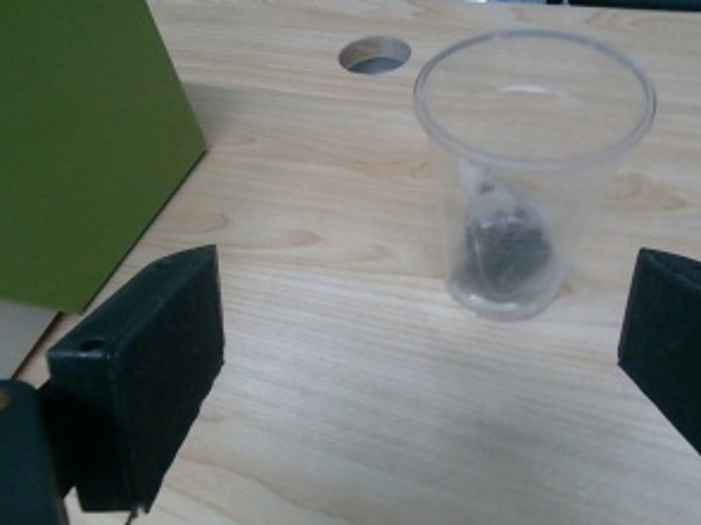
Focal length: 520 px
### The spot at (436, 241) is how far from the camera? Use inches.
approximately 9.5 in

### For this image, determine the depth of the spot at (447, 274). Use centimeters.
approximately 20.8 cm

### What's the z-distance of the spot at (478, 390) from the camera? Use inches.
approximately 7.6 in

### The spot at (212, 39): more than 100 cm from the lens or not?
no

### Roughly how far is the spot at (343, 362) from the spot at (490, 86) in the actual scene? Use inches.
approximately 4.7 in

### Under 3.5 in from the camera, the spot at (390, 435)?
no

